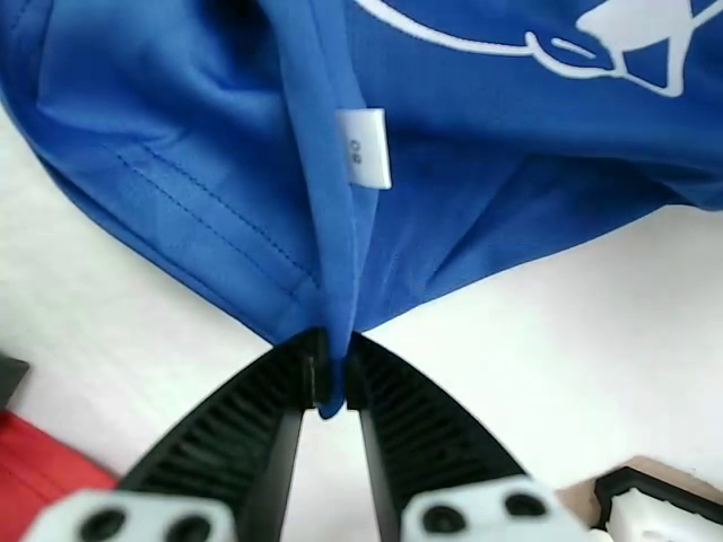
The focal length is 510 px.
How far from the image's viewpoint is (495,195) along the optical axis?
154mm

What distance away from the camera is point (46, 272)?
6.81 inches

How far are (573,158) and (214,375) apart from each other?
141 mm

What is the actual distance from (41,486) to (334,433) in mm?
109

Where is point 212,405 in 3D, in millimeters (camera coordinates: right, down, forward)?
(-29, 27, 100)

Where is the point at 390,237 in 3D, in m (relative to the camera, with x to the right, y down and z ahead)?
(0.009, -0.010, 0.158)

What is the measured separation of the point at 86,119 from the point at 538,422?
183 millimetres

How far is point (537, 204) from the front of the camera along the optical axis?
0.505 feet

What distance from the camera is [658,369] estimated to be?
7.22 inches

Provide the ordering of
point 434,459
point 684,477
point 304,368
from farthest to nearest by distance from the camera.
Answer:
point 684,477 → point 304,368 → point 434,459

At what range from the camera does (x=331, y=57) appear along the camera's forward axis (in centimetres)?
13.4

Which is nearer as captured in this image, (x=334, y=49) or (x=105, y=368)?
(x=334, y=49)

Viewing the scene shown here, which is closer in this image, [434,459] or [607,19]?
[434,459]

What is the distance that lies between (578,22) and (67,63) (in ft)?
0.456

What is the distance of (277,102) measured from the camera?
0.464ft

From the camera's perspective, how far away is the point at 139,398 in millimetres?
191

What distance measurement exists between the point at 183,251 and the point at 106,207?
0.025 metres

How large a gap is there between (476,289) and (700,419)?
0.102m

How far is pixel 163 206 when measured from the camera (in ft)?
0.507

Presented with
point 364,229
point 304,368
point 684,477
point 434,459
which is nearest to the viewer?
point 434,459

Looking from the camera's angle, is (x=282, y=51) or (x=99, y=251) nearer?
(x=282, y=51)

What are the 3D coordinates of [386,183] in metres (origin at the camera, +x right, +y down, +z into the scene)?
(0.007, -0.024, 0.141)

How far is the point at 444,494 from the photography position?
0.078 metres
